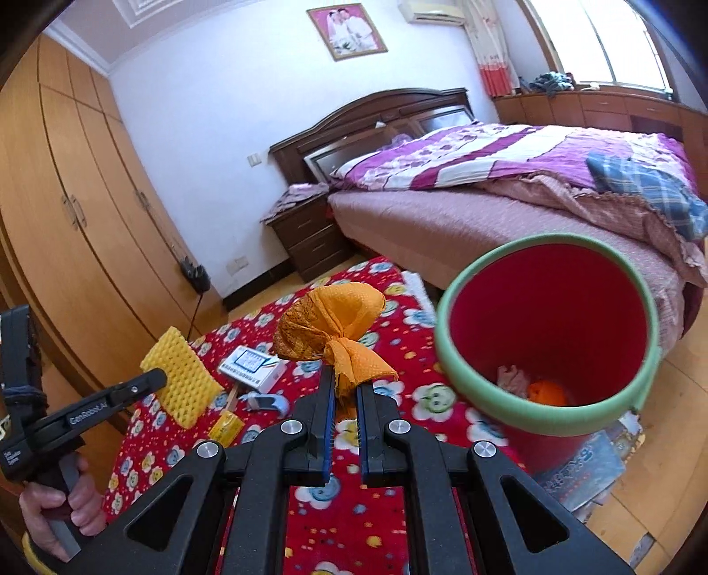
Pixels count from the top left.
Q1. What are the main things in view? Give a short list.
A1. Bed, nightstand, wardrobe, bin, flowered tablecloth, orange cloth, yellow sponge, two grippers

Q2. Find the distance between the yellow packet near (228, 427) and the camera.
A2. 261 mm

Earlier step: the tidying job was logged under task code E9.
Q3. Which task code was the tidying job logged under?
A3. E9

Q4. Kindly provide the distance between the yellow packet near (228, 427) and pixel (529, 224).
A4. 728 mm

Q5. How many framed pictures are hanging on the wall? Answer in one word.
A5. One

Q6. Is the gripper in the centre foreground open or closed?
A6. Closed on an orange cloth

